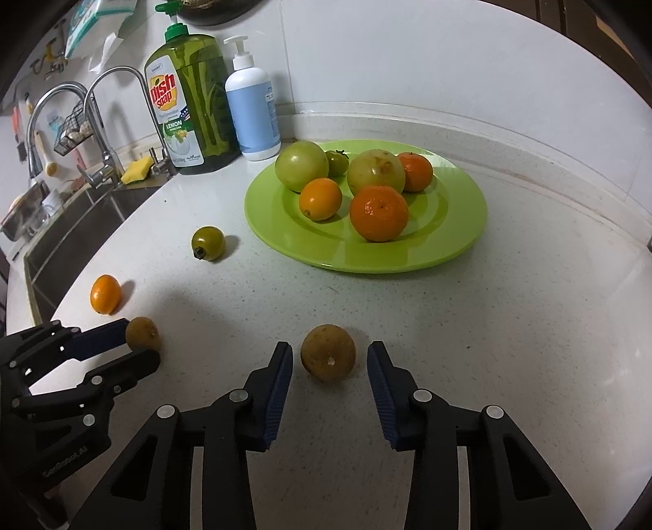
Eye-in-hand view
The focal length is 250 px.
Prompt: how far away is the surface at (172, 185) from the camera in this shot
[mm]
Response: 313 millimetres

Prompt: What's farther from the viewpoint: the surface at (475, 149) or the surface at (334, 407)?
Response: the surface at (475, 149)

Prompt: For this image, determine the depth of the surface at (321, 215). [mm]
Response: 188 millimetres

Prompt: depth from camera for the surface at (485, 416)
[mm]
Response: 61 millimetres

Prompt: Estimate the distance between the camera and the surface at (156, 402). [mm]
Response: 118 millimetres

